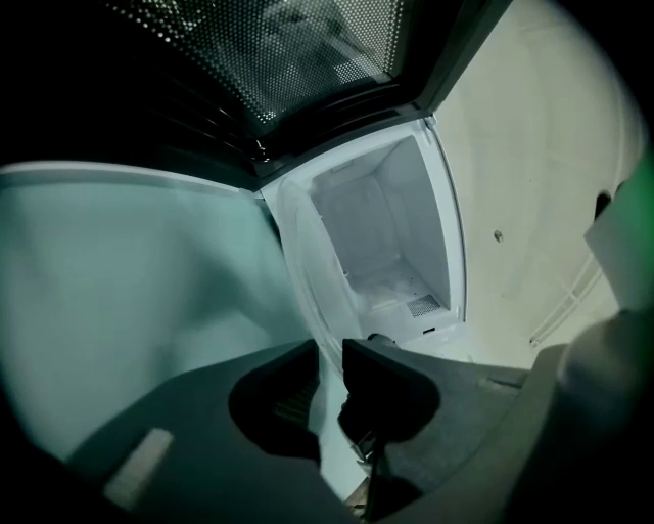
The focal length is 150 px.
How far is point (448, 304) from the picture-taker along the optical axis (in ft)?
0.730

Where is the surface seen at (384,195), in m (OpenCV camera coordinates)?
(0.153, -0.182, 0.390)

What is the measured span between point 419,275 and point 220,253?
39.1 cm

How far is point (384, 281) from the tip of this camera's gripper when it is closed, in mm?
318

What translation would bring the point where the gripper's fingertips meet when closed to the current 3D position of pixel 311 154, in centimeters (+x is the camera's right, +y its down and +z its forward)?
(-2.6, -16.8, 3.3)

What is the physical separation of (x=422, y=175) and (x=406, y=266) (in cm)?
28.9

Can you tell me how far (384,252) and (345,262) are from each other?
126 mm

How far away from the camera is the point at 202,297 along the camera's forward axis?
88mm

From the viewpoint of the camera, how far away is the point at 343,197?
413 millimetres

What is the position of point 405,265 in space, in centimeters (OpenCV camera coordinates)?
(22.0, 0.9, 41.9)

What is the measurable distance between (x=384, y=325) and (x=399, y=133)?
0.985ft

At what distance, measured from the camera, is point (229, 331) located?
0.100 meters

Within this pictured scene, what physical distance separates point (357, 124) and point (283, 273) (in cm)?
19.4

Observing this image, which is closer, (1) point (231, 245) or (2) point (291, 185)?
(1) point (231, 245)

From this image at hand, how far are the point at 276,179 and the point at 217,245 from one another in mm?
106

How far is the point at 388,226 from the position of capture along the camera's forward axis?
1.413 ft

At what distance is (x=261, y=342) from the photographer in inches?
5.18

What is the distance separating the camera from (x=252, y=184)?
0.154m

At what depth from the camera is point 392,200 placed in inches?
14.29

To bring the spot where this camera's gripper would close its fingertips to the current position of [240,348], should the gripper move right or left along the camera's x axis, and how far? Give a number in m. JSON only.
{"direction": "left", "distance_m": 0.078}

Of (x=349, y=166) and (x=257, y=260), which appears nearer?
(x=257, y=260)

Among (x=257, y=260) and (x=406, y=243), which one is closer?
(x=257, y=260)

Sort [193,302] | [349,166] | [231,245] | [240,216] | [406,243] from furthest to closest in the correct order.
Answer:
[406,243] → [349,166] → [240,216] → [231,245] → [193,302]

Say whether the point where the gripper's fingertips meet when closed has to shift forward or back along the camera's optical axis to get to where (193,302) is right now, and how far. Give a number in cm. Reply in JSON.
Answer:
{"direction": "back", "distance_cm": 3.0}

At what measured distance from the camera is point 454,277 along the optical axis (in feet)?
0.649

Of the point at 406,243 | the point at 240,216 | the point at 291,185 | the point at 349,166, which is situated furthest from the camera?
the point at 406,243

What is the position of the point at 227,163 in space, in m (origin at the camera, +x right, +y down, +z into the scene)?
(-0.084, -0.083, 0.102)
